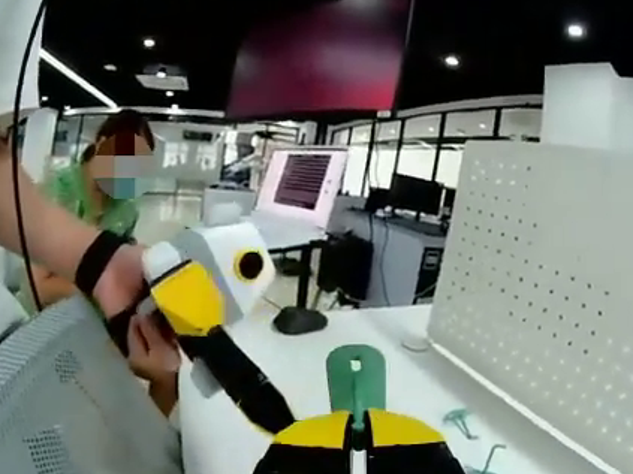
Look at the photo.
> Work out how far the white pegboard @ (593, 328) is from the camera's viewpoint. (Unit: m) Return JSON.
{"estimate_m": 0.253}
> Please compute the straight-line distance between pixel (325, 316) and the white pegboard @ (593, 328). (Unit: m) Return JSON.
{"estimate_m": 0.447}
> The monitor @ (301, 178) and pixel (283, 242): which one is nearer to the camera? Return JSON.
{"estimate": "pixel (283, 242)"}
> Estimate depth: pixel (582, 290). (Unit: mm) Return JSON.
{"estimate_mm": 274}
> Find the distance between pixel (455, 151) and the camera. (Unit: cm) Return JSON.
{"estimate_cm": 412.0}
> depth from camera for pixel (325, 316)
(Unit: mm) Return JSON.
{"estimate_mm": 577}
